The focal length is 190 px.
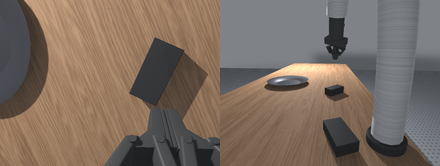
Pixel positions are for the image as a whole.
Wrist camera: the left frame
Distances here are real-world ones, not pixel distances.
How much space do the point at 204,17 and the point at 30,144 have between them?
37.4 cm

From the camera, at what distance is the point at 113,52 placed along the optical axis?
301mm

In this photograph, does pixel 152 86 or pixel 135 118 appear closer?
pixel 152 86

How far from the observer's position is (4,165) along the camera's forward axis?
15.80 inches

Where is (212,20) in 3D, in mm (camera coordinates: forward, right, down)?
(258, 145, -87)

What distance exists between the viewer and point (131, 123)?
12.45 inches

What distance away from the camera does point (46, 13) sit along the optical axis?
0.317 meters

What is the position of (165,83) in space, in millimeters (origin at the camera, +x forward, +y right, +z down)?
(258, 77, 0)

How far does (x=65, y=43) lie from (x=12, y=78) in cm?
11.6

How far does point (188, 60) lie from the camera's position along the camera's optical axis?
276mm

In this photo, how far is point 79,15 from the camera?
11.96 inches

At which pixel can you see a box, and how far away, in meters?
(156, 71), 0.258 meters

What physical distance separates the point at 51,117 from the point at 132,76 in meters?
0.169

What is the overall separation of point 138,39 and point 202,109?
0.479ft

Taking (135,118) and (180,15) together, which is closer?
(180,15)

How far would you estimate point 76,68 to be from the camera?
322 mm

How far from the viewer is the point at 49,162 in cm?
37.2
